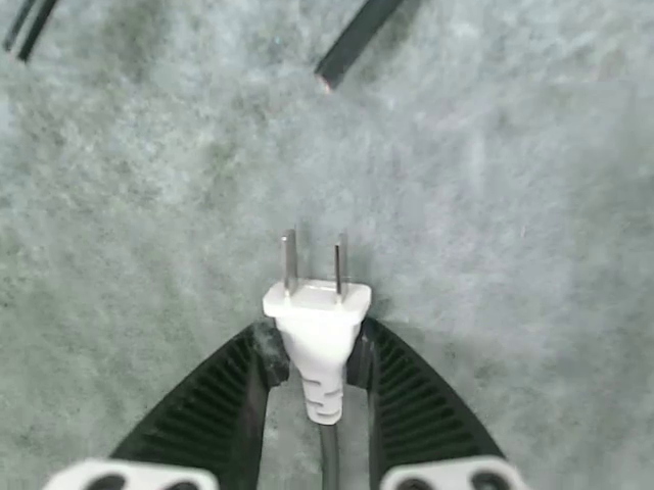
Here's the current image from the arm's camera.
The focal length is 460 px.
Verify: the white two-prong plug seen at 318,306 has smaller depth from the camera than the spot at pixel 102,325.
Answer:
Yes.
